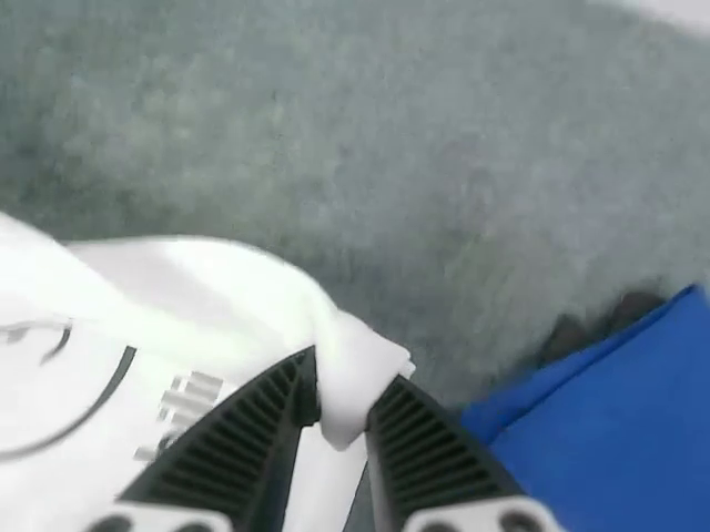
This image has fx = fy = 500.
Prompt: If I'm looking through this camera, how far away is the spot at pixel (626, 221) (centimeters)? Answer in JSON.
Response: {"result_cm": 29}

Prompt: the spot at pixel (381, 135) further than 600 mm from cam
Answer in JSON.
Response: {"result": false}

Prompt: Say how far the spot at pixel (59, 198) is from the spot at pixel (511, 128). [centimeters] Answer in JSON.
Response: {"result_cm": 23}

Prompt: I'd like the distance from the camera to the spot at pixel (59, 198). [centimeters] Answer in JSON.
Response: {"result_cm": 20}

